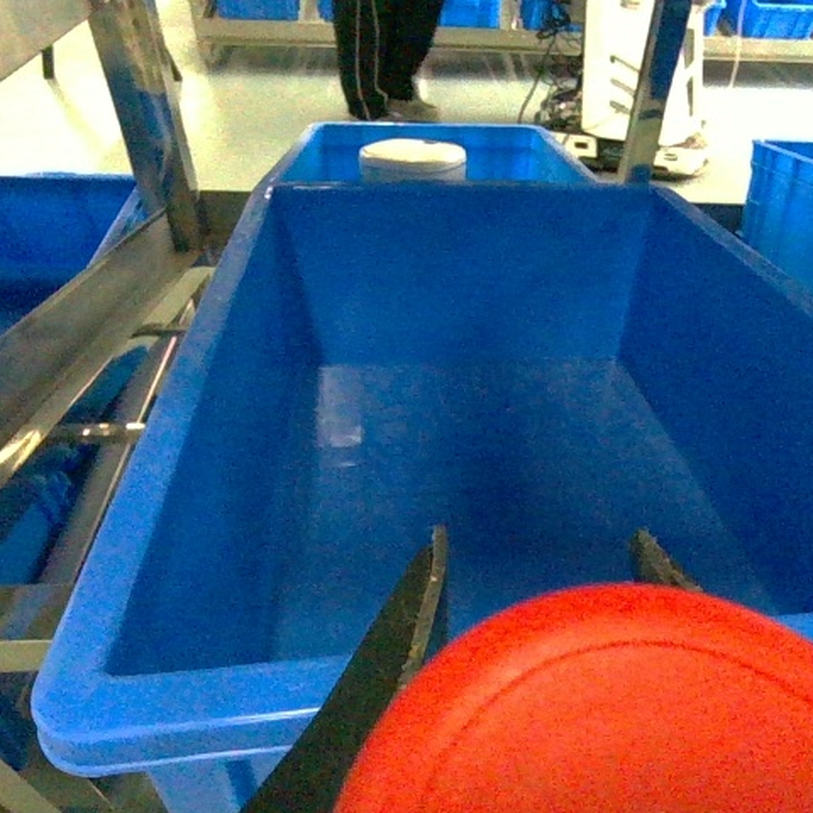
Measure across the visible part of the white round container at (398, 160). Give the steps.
Physical size ≈ 14.2 cm
Endpoints: (358, 160), (466, 160)
Size in pixels = 466 − 358 = 108 px
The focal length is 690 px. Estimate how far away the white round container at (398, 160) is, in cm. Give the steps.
Distance = focal length × physical size ÷ size in pixels = 690 × 14.2 ÷ 108 = 90.7 cm
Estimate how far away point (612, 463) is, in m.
0.555
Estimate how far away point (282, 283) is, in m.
0.534
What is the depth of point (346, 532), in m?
0.480
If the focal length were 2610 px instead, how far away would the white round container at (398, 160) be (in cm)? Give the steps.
Distance = focal length × physical size ÷ size in pixels = 2610 × 14.2 ÷ 108 = 343.2 cm
